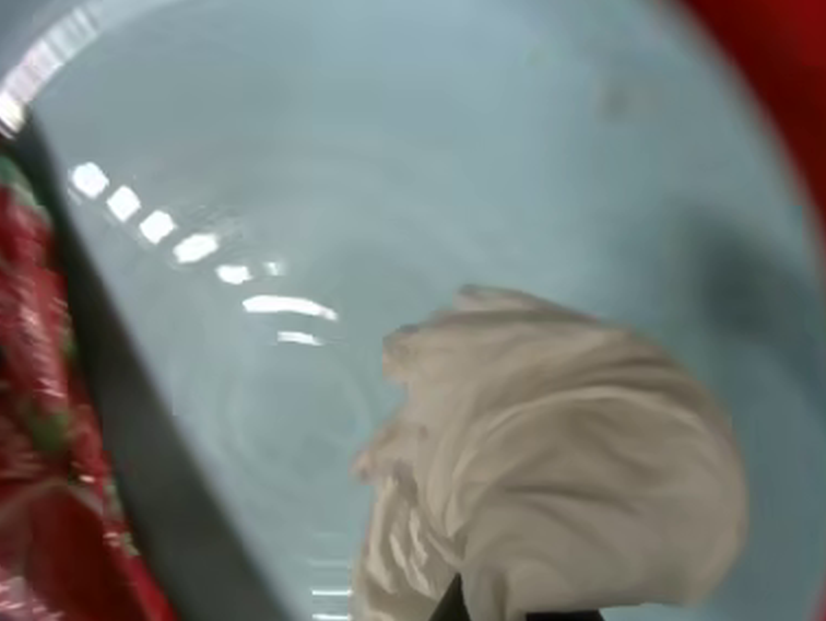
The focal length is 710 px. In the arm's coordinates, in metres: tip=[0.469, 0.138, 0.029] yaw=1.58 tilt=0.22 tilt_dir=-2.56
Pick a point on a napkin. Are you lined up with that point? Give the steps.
Napkin: pixel (556, 471)
Going straight down, the gripper lands at: (540, 457)
Offset right in the image ≈ 0.005 m
Offset up in the image ≈ 0.009 m
Image right, in the arm's axes = (cos(yaw), sin(yaw)) = (cos(1.58), sin(1.58)) = (-0.009, 1.000)
Image up, in the arm's axes = (-sin(yaw), cos(yaw)) = (-1.000, -0.009)
Move = offset right × image right + offset up × image up = 0.005 × (-0.009, 1.000) + 0.009 × (-1.000, -0.009) = (-0.009, 0.005) m
Target = tip + move = (0.469, 0.138) + (-0.009, 0.005) = (0.460, 0.143) m
Distance to move = √((-0.009)² + 0.005²) = 0.010 m
Lined up (within 0.02 m)? 0.010 < 0.02, so yes
